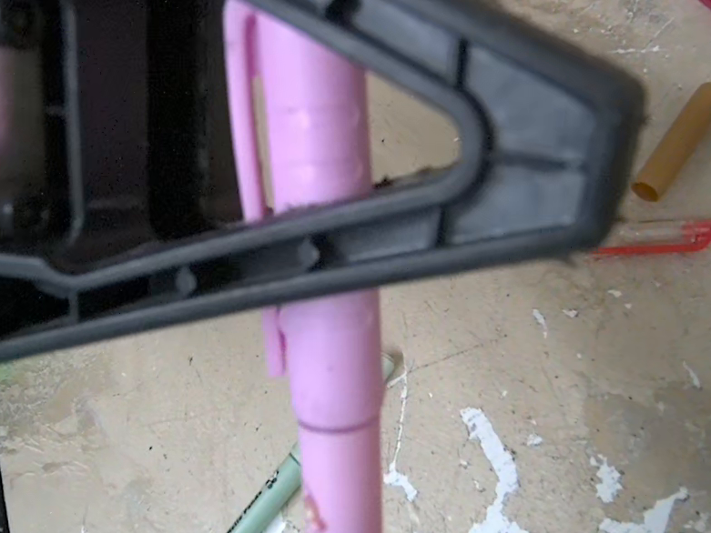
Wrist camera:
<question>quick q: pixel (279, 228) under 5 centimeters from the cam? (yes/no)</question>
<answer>no</answer>
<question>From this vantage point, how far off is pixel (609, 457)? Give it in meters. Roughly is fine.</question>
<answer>about 0.24 meters</answer>
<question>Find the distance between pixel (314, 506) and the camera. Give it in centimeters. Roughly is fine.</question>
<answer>about 9 centimeters</answer>
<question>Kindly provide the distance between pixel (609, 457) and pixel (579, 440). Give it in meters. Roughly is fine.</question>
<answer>about 0.01 meters</answer>
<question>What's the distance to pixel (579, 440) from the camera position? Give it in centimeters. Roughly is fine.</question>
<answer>about 24 centimeters</answer>
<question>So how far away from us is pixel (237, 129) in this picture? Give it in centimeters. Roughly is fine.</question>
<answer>about 8 centimeters</answer>
